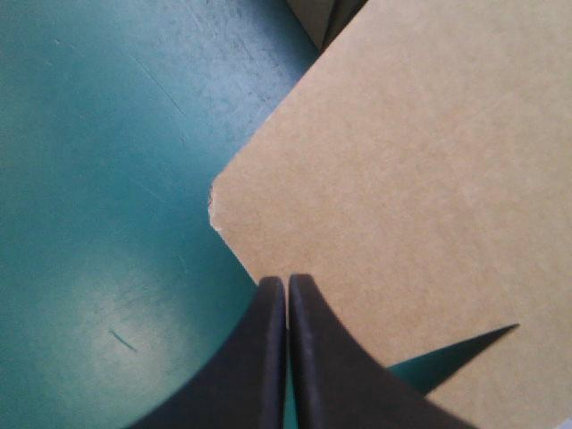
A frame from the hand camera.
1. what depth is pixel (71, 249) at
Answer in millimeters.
249mm
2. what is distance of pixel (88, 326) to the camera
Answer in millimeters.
248mm
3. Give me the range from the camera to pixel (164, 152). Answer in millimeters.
251mm
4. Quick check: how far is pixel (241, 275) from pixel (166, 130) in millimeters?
93mm
